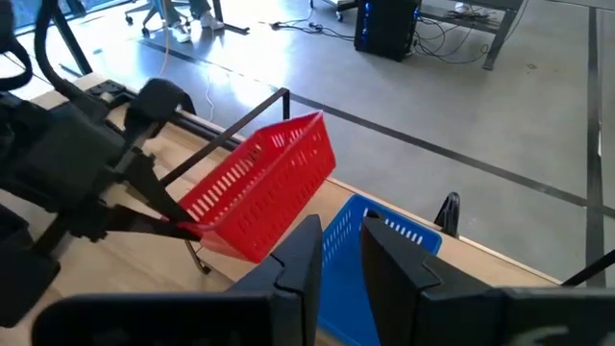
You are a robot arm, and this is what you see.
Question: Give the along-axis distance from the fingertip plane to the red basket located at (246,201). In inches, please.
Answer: 4.5 inches

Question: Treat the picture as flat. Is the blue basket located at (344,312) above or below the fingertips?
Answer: below

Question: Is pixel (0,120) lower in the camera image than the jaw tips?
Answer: no

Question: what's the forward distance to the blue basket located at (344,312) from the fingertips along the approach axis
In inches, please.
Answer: 7.3 inches

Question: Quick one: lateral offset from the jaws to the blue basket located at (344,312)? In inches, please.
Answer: right 1.0 inches

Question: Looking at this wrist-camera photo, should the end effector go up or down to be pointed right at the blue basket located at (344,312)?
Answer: down

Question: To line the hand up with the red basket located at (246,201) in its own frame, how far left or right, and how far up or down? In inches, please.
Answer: left 2.4 inches, down 1.8 inches

